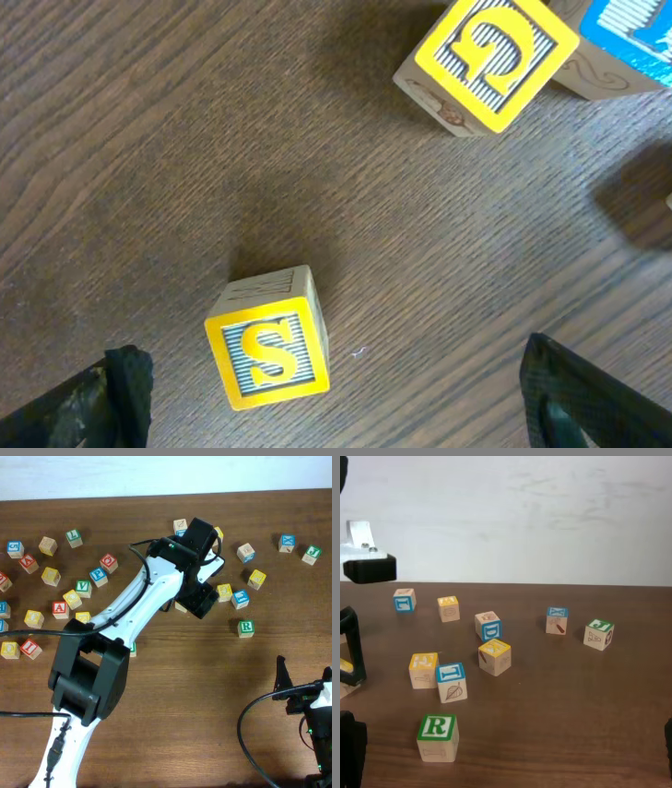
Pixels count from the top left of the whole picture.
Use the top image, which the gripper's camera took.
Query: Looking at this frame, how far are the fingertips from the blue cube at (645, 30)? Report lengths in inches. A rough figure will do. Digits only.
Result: 4
